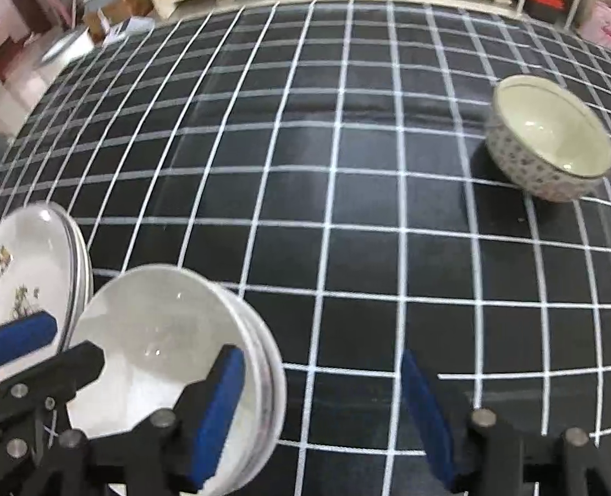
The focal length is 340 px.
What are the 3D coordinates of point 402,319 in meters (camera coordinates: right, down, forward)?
(0.058, 0.043, 0.193)

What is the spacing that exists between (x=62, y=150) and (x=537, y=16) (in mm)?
1826

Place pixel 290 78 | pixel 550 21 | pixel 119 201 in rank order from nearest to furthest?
pixel 119 201 < pixel 290 78 < pixel 550 21

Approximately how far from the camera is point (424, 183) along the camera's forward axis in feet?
0.752

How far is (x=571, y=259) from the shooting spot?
190mm

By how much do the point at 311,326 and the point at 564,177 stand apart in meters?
0.186

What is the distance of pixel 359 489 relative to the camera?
0.153 m

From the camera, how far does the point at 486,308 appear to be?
187mm

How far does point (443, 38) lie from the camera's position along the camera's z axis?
30.7 cm

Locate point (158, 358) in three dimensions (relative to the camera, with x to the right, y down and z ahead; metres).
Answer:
(-0.079, 0.058, 0.160)

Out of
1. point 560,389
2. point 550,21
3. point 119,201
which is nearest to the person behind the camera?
point 560,389

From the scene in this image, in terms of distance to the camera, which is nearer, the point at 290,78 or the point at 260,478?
the point at 260,478

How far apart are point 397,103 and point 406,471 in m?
0.278

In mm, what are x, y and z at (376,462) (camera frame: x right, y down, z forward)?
(39, 121, 159)

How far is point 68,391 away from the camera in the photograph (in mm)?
95

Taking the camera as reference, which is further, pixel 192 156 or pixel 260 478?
pixel 192 156

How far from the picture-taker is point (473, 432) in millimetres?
66

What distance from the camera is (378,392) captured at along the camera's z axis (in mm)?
177

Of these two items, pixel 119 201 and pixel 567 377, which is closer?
pixel 567 377

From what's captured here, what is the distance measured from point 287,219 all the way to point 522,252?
0.166 m

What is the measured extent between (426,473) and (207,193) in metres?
0.244

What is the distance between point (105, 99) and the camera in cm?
34.3

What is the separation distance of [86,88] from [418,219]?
18.67 inches
